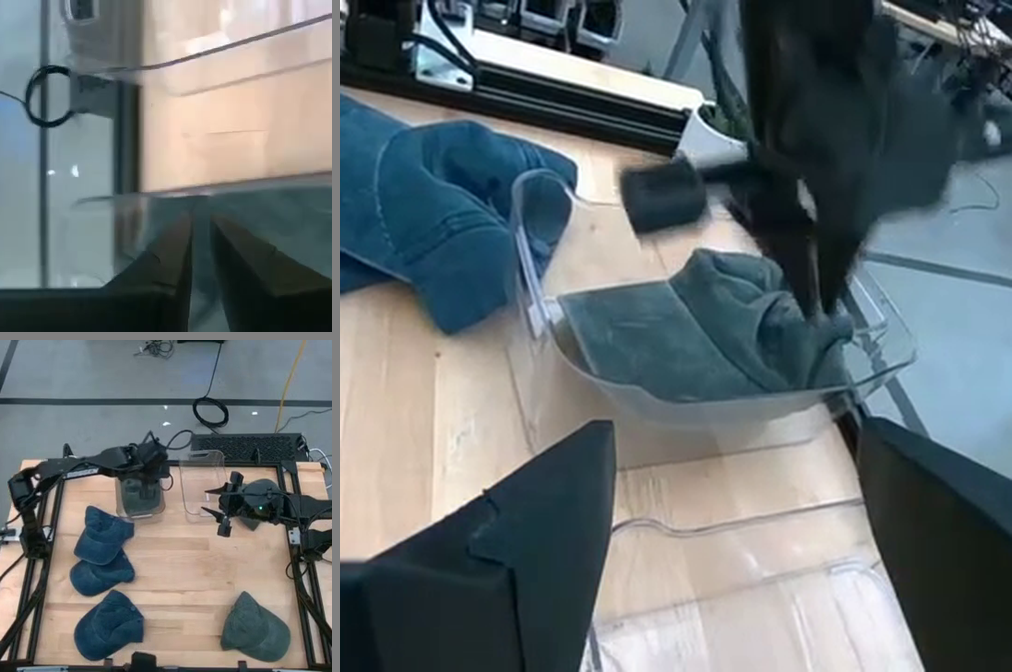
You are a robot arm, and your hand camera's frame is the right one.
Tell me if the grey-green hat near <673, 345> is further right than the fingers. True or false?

False

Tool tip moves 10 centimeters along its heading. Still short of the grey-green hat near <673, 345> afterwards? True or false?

True

